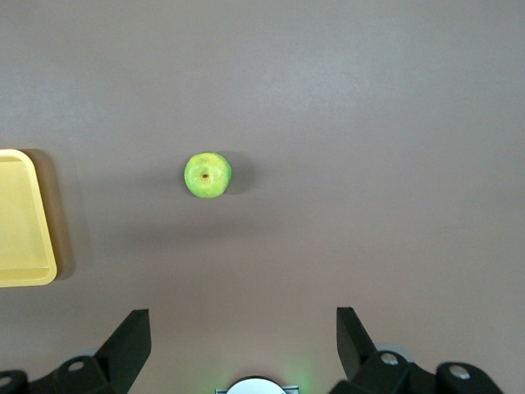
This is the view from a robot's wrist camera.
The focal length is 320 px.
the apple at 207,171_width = 77 millimeters
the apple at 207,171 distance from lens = 524 millimeters
